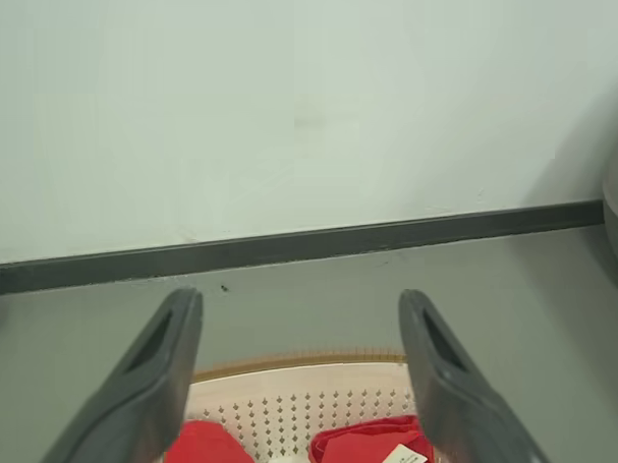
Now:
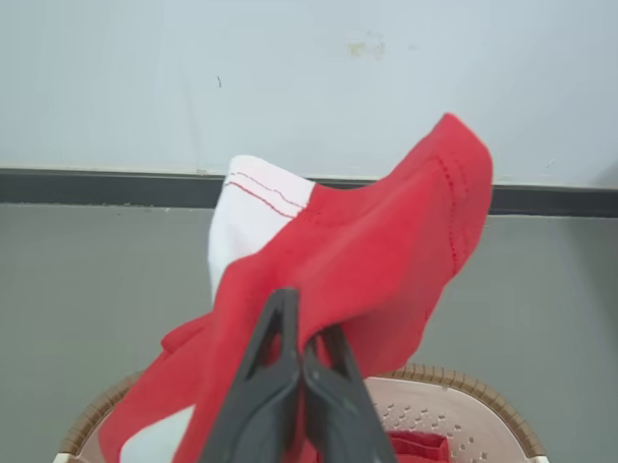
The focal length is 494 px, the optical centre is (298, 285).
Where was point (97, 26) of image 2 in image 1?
[95, 137]
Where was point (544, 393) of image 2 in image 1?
[510, 381]
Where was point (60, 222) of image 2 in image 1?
[75, 300]
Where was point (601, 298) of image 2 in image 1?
[548, 297]
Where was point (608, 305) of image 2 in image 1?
[555, 302]
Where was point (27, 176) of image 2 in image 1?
[45, 265]
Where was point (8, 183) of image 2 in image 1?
[29, 273]
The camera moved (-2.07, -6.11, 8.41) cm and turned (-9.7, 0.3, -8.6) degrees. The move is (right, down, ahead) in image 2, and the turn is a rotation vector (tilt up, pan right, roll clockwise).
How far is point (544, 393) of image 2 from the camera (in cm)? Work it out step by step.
In image 1: (510, 381)
Lens distortion: small
Corrected for the turn = (510, 381) rotated by (9.7, -0.3, 8.6) degrees = (492, 326)
Disparity in y = 326 - 393 = -67 px
Pixels from centre = 326 - 285 = 41 px
Depth = (focal length * move down - pixels from centre * move ahead) / disparity = (494 * (-6.11) - 41 * 8.41) / (-67) = (-3018.34 - 344.81) / (-67) = -3363.15 / (-67) = 50.2 cm
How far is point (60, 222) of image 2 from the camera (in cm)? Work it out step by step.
In image 1: (75, 300)
Lens distortion: small
Corrected for the turn = (75, 300) rotated by (9.7, -0.3, 8.6) degrees = (75, 182)
Disparity in y = 182 - 222 = -40 px
Pixels from centre = 182 - 285 = -103 px
Depth = (focal length * move down - pixels from centre * move ahead) / disparity = (494 * (-6.11) - (-103) * 8.41) / (-40) = (-3018.34 - (-866.23)) / (-40) = -2152.11 / (-40) = 53.8 cm
